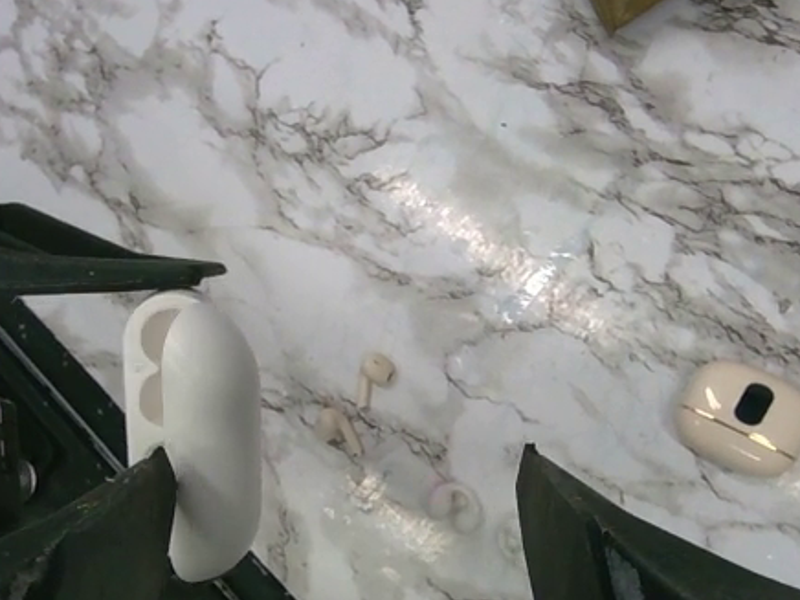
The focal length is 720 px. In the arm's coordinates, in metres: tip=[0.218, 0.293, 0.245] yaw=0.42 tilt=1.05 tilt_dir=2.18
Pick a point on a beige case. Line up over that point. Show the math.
Beige case: pixel (766, 446)
Spot straight below the gripper: (507, 475)
Error right in the image ≈ 0.114 m
Error up in the image ≈ 0.010 m
Image right, in the arm's axes = (cos(yaw), sin(yaw)) = (cos(0.42), sin(0.42)) = (0.913, 0.408)
Image up, in the arm's axes = (-sin(yaw), cos(yaw)) = (-0.408, 0.913)
Move = error right · image right + error up · image up = 0.114 · (0.913, 0.408) + 0.010 · (-0.408, 0.913) = (0.100, 0.056) m
Goal = tip + move = (0.218, 0.293) + (0.100, 0.056) = (0.318, 0.349) m
Length of the move = √(0.100² + 0.056²) = 0.115 m
Already lined up (within 0.02 m)? 0.115 ≥ 0.02, so no
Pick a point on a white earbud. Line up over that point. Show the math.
White earbud: pixel (334, 426)
Spot straight below the gripper: (507, 475)
Error right in the image ≈ -0.091 m
Error up in the image ≈ 0.027 m
Image right, in the arm's axes = (cos(yaw), sin(yaw)) = (cos(0.42), sin(0.42)) = (0.913, 0.408)
Image up, in the arm's axes = (-sin(yaw), cos(yaw)) = (-0.408, 0.913)
Move = error right · image right + error up · image up = -0.091 · (0.913, 0.408) + 0.027 · (-0.408, 0.913) = (-0.094, -0.012) m
Goal = tip + move = (0.218, 0.293) + (-0.094, -0.012) = (0.124, 0.281) m
Length of the move = √((-0.094)² + (-0.012)²) = 0.095 m
Already lined up (within 0.02 m)? 0.095 ≥ 0.02, so no
